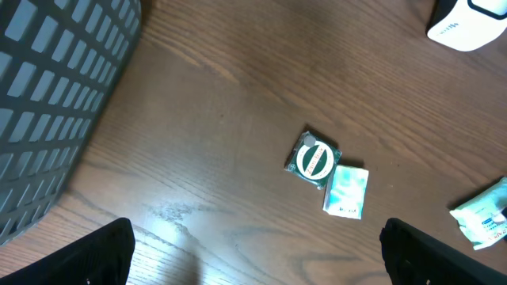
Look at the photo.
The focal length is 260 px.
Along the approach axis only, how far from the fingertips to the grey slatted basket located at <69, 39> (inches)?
6.1 inches

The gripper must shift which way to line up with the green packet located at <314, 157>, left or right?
Right

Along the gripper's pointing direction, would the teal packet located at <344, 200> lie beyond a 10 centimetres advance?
Yep

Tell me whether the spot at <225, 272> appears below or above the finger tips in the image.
Below

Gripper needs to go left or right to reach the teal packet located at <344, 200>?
Right

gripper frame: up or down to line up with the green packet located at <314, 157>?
Down

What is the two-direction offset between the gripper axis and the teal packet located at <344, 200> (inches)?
Right by 5.1 inches and down by 6.7 inches

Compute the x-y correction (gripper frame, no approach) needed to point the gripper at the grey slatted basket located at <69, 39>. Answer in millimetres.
Left by 154 millimetres and up by 57 millimetres

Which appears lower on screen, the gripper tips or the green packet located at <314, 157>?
The gripper tips

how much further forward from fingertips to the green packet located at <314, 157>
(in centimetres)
25.9 centimetres

